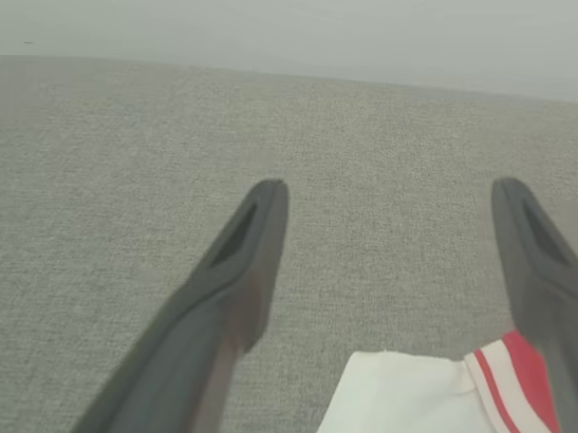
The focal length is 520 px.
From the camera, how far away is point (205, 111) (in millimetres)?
398

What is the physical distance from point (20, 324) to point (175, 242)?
7.2cm

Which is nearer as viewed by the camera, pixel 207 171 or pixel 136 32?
pixel 207 171

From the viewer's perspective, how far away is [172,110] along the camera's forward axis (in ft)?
1.300

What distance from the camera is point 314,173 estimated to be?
0.326 meters

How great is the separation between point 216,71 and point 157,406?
43.6cm

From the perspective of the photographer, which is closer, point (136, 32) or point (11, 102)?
point (11, 102)

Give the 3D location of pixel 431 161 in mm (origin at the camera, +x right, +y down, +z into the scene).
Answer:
(95, -37, 338)

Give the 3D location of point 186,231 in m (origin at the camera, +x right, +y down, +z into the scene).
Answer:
(-0.052, 0.007, 0.289)

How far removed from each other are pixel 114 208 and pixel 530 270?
26.2cm

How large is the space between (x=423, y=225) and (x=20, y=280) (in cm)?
19.7

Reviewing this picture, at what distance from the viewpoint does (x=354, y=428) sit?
0.204 meters

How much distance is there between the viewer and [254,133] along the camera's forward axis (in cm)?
36.9

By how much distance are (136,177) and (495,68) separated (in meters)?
0.453

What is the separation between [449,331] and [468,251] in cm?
5.4

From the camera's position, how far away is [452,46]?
1.897 feet

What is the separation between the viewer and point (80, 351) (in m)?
0.239

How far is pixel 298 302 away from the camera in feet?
0.823

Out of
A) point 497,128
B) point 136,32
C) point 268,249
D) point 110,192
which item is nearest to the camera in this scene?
point 268,249

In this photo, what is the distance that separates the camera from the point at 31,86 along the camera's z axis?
43.6 cm

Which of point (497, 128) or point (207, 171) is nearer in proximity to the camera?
point (207, 171)

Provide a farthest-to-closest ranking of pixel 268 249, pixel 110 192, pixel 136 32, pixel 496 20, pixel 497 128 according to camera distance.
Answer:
pixel 136 32
pixel 496 20
pixel 497 128
pixel 110 192
pixel 268 249

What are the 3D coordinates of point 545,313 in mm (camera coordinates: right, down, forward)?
(38, 15, 74)
